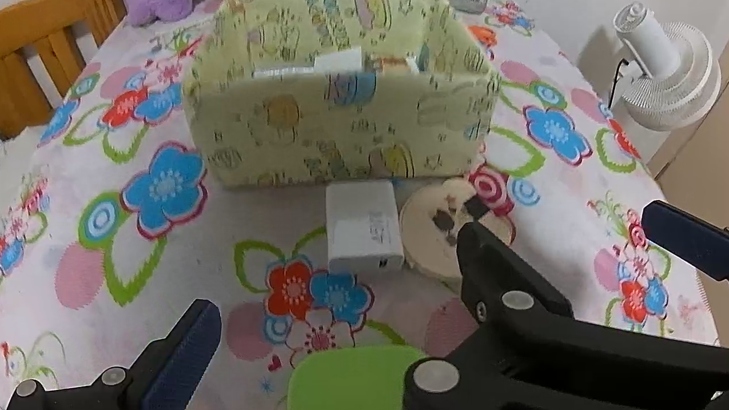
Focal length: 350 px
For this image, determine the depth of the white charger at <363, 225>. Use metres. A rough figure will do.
around 0.22 m
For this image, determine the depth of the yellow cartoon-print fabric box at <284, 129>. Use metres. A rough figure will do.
around 0.21 m
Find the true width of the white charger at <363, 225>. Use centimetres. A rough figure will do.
around 5 cm
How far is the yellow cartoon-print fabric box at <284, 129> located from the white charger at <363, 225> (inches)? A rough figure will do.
around 3 in
